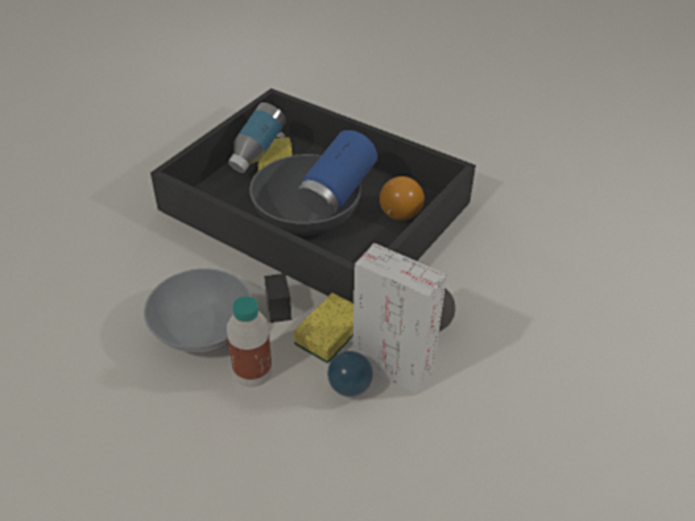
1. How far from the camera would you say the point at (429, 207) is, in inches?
43.8 in.
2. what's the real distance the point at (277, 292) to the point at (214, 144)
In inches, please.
13.9 in.
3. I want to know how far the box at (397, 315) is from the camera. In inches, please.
35.1 in.
